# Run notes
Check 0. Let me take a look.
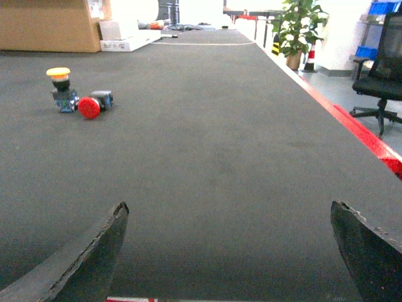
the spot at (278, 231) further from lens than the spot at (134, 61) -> No.
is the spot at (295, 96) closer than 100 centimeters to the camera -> Yes.
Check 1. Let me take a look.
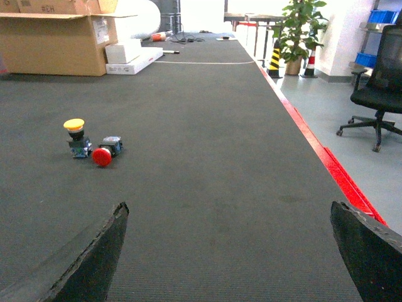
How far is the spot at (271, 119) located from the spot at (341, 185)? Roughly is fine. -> 33 centimeters.
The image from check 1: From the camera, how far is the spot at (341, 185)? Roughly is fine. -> 48 centimeters.
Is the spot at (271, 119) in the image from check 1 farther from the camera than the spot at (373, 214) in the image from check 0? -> Yes.
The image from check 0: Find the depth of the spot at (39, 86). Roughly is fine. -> 65 centimeters.
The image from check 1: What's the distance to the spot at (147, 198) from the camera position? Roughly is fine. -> 43 centimeters.
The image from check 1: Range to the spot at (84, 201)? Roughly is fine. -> 42 centimeters.
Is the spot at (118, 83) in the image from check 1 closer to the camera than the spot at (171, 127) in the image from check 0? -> No.
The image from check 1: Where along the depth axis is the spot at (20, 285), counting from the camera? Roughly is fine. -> 6 centimeters.
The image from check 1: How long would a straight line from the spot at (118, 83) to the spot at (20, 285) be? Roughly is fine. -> 109 centimeters.
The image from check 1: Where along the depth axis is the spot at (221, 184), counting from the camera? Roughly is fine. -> 47 centimeters.
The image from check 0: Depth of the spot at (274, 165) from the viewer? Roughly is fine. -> 34 centimeters.
